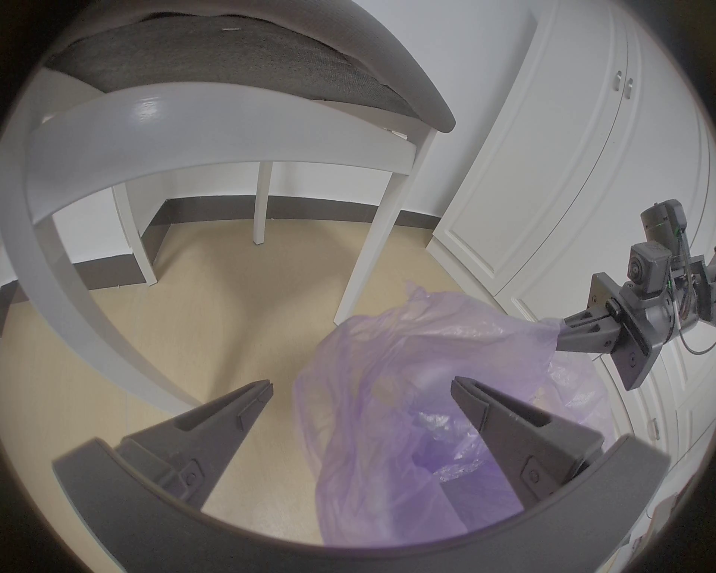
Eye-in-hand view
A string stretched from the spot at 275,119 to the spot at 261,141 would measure 1.4 cm.
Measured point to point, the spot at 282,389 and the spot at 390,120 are 44.8 cm apart.
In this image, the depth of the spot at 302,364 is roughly 36.0 cm.
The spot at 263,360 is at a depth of 33.8 cm.
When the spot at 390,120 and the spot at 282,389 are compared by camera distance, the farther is the spot at 282,389.
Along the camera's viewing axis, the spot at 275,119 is 7.3 cm out.
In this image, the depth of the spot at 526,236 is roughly 50.7 cm.
